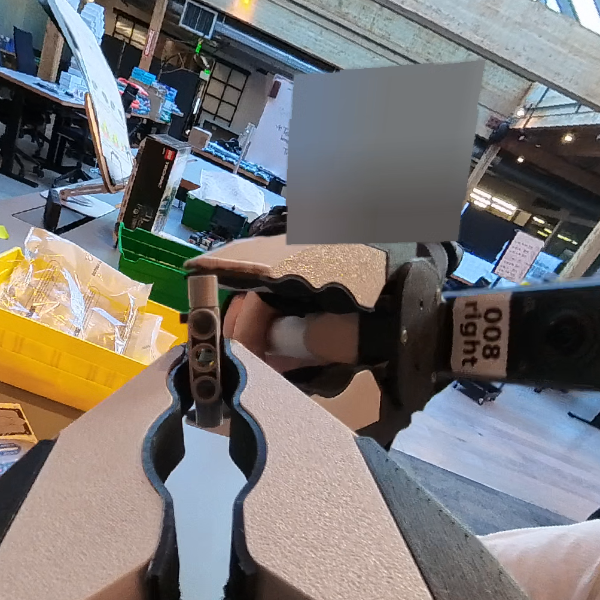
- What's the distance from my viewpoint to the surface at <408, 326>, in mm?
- About 232mm
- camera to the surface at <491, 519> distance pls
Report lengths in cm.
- About 240.4cm
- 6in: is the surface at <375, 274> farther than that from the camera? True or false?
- True
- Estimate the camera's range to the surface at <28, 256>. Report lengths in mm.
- About 619mm
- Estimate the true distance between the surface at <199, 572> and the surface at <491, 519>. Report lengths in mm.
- About 2369mm
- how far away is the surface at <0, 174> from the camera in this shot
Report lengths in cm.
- About 411.1cm
